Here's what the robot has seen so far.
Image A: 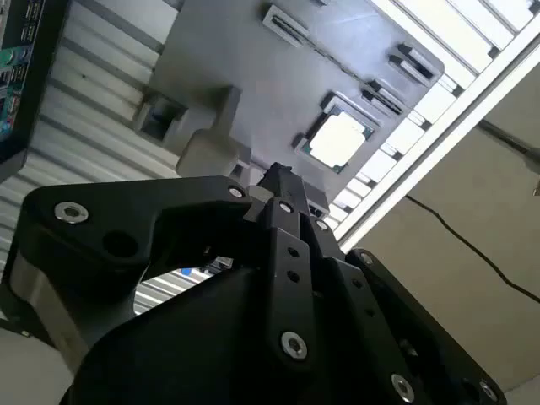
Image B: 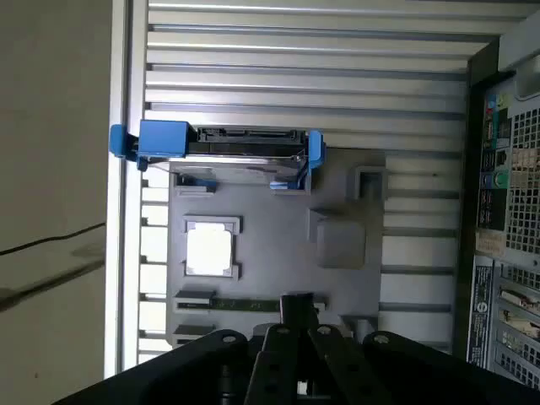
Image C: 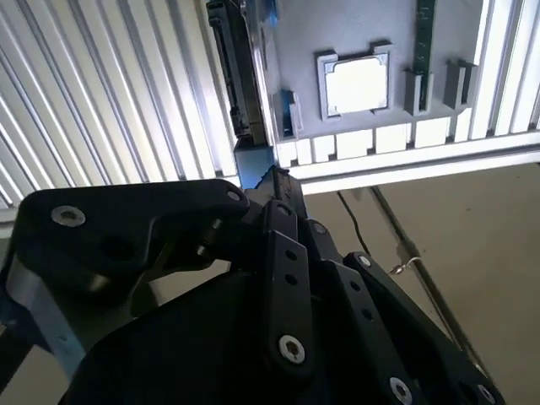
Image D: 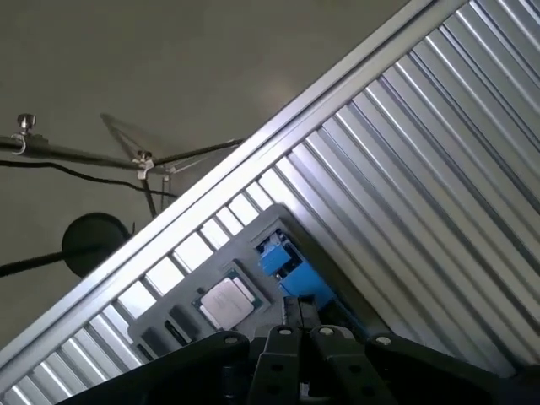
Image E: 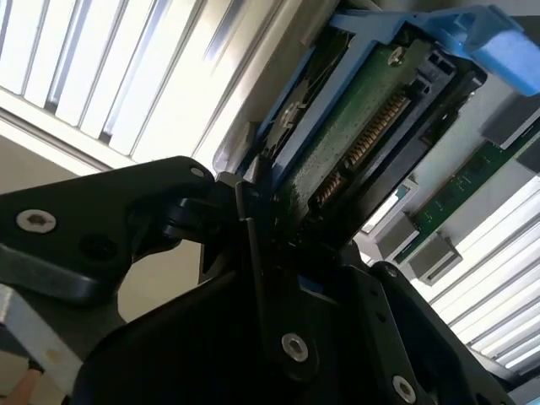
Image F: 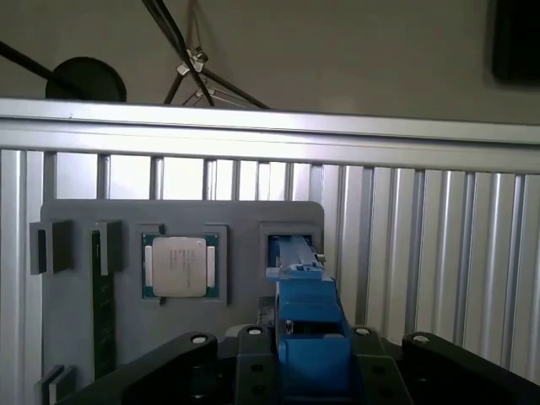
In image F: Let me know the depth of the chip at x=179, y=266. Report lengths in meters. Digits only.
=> 0.235
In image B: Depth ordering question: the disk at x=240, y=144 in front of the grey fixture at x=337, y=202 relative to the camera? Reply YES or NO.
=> YES
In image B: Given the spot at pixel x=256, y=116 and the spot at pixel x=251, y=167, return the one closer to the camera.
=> spot at pixel x=251, y=167
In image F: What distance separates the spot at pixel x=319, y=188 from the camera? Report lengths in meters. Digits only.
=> 0.260
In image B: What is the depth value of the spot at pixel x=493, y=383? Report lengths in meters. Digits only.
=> 0.083
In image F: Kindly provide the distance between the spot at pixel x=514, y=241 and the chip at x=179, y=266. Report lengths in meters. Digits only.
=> 0.264
